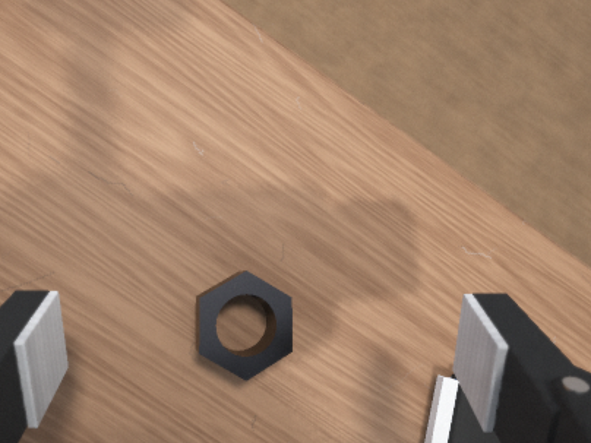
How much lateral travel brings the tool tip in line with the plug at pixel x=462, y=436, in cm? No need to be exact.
7 cm right.

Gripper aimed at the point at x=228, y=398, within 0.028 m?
No.

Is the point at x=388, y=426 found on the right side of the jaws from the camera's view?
Yes.

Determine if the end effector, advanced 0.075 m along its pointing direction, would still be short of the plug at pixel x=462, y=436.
No.

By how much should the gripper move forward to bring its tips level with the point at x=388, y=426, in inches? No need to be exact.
2 in.

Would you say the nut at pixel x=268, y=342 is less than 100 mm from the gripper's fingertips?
Yes.

